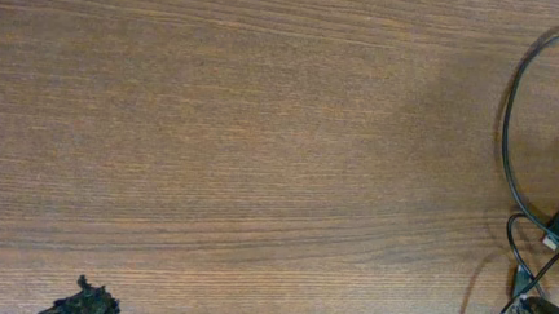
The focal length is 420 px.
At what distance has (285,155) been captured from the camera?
315mm

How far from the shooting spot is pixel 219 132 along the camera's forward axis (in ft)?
1.03

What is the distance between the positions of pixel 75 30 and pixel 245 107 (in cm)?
12.8

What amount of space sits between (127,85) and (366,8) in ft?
0.62

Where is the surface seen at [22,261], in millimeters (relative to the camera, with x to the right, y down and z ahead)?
(-170, 70, 296)

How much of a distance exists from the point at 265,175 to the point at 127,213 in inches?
3.92

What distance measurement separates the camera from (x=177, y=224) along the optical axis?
1.003 ft

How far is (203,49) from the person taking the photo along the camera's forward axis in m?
0.32

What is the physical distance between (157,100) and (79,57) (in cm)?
5.9

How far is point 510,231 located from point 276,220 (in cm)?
19.3

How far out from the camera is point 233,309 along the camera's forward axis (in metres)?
0.30

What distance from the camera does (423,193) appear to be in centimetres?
32.3

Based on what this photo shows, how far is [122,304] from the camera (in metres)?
0.30

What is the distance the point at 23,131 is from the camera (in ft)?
0.99

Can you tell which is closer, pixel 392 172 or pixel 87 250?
pixel 87 250

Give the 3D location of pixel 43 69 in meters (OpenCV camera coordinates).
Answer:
(-0.161, -0.060, 0.306)

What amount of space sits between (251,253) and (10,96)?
0.20 meters

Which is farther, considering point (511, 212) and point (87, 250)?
point (511, 212)

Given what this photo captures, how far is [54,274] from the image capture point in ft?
0.97

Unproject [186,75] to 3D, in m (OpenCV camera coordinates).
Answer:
(-0.066, -0.059, 0.314)

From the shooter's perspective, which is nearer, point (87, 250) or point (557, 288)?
point (87, 250)
